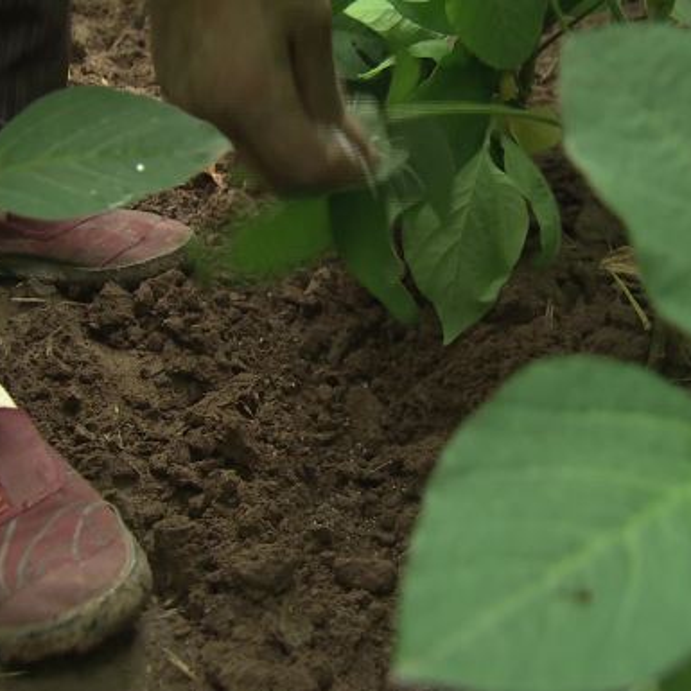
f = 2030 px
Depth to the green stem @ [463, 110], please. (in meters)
0.96 m
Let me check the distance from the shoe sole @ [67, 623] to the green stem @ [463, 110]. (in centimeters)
32 cm
